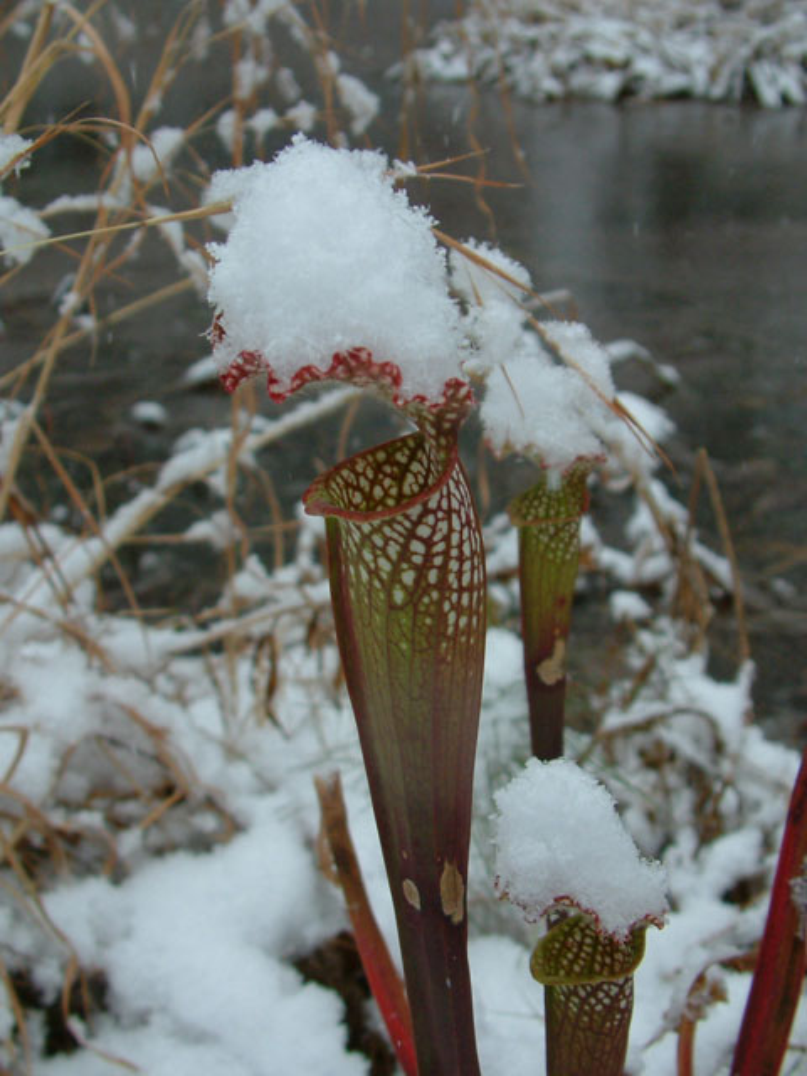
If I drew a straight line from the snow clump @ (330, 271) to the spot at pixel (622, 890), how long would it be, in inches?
Roughly 6 in
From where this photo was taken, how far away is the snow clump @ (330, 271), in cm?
Roughly 25 cm
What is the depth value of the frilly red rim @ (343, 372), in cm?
Roughly 24 cm
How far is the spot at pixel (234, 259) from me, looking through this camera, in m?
Roughly 0.25 m
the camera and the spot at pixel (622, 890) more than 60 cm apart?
Nope
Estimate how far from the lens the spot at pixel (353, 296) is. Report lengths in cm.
Roughly 24 cm
